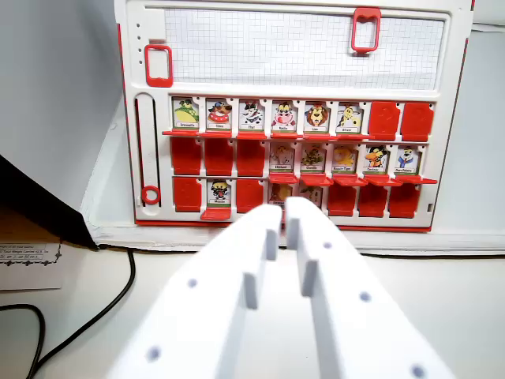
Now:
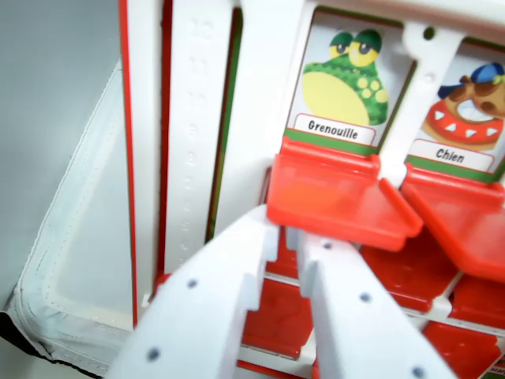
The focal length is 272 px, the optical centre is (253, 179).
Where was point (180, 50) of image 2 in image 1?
[141, 110]
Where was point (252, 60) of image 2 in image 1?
[159, 109]
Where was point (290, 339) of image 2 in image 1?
[195, 202]
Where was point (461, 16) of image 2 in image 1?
[201, 94]
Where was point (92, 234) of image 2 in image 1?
[109, 195]
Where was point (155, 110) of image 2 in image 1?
[136, 127]
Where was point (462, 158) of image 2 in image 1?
[223, 126]
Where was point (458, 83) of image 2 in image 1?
[212, 107]
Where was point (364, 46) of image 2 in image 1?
[187, 103]
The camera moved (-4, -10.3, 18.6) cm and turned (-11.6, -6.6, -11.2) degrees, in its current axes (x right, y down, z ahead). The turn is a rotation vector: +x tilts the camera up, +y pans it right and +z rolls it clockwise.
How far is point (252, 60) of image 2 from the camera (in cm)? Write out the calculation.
In image 1: (159, 109)
Lens distortion: small
Without the rotation = (159, 109) rotated by (11.6, 6.6, 11.2) degrees = (208, 34)
Parallax in x = 208 − 252 = -44 px
Pixels from centre = 208 − 253 = -45 px
Depth = (focal length × move right − pixels from centre × move ahead) ÷ parallax = (272 × (-4) − (-45) × 18.6) ÷ (-44) = (-1088 − (-837)) ÷ (-44) = -251 ÷ (-44) = 5.7 cm
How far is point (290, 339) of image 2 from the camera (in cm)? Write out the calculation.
In image 1: (195, 202)
Lens distortion: small
Without the rotation = (195, 202) rotated by (11.6, 6.6, 11.2) degrees = (229, 139)
Parallax in y = 139 − 339 = -200 px
Pixels from centre = 139 − 179 = -40 px
Depth = (focal length × move down − pixels from centre × move ahead) ÷ parallax = (272 × (-10.3) − (-40) × 18.6) ÷ (-200) = (-2801.6 − (-744)) ÷ (-200) = -2057.6 ÷ (-200) = 10.3 cm
